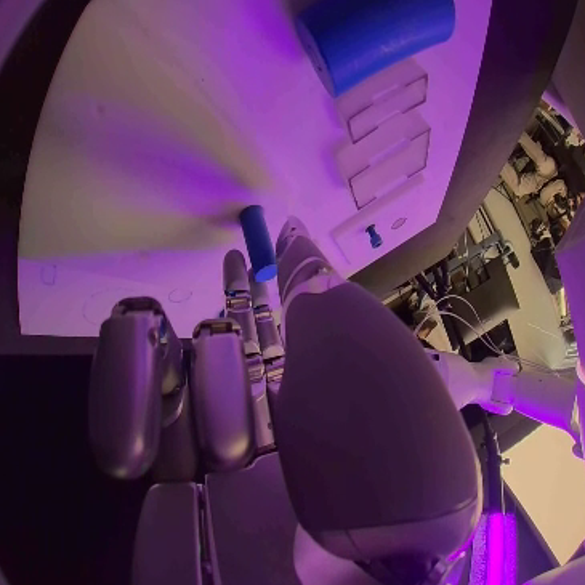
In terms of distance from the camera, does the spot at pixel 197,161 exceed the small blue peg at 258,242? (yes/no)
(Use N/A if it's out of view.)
no
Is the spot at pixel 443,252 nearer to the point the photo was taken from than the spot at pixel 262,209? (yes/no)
no
